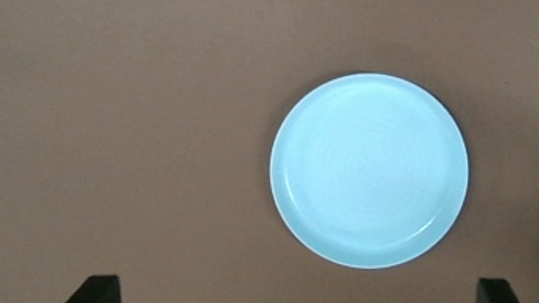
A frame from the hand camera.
To set a sponge in the opposite half of the image from the blue plate located at (370, 159), should the robot put it in the right or left half?
left
If the robot turned its wrist camera as little as possible so that the blue plate located at (370, 159) ended up dead centre, would it turn left or right?
right
